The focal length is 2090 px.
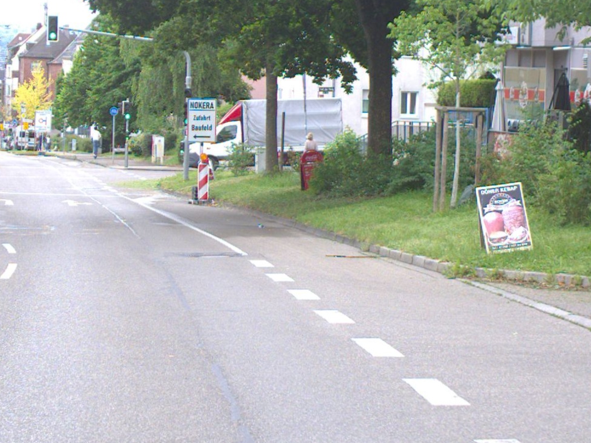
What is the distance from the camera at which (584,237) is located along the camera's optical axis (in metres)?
26.8

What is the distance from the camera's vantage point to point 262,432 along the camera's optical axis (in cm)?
1165

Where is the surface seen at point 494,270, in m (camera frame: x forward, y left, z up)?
(24.60, -2.33, -0.57)

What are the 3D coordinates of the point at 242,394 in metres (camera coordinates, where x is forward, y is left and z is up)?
(13.43, 0.34, -1.10)

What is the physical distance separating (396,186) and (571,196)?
15.5m

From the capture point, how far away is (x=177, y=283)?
23796mm

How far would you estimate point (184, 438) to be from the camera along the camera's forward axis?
1140 cm

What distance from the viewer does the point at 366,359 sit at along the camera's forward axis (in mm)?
15616

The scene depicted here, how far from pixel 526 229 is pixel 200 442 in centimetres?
1476

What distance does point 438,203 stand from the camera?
3871cm

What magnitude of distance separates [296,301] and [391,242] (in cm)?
1048

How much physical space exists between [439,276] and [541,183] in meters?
6.68

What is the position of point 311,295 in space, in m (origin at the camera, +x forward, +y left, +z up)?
(22.16, -0.17, -0.78)

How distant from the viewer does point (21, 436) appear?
37.3ft

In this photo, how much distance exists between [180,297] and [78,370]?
690 centimetres

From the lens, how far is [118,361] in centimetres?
1534

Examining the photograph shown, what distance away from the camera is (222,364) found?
49.8 ft
